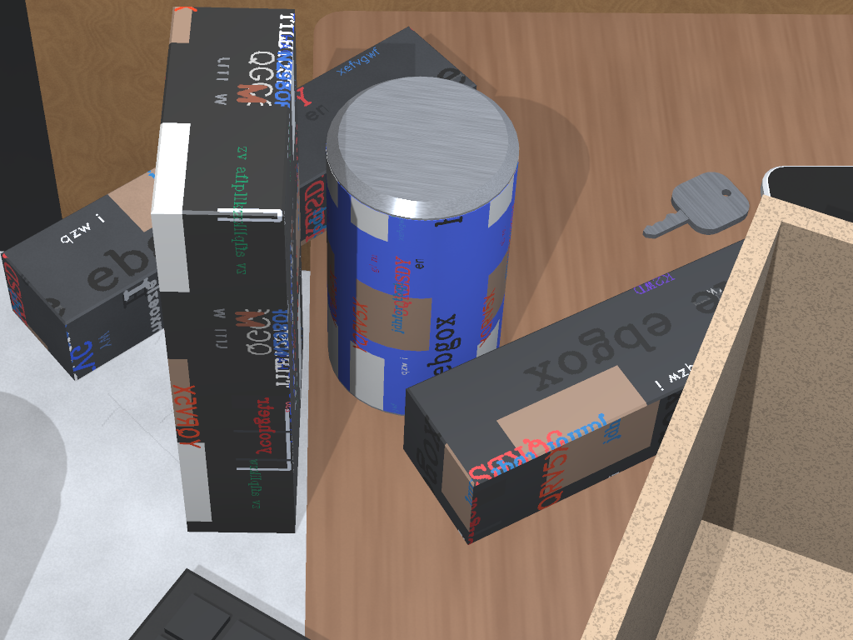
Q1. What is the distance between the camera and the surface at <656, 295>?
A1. around 74.1 cm

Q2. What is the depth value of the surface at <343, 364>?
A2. around 74.4 cm

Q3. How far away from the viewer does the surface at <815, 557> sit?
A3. around 71.5 cm

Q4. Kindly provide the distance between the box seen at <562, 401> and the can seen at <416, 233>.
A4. around 9.1 cm

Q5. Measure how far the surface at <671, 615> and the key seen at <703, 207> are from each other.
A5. around 19.3 cm

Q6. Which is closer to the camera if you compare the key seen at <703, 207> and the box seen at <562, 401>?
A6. the box

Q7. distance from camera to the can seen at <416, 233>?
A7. around 66.4 cm

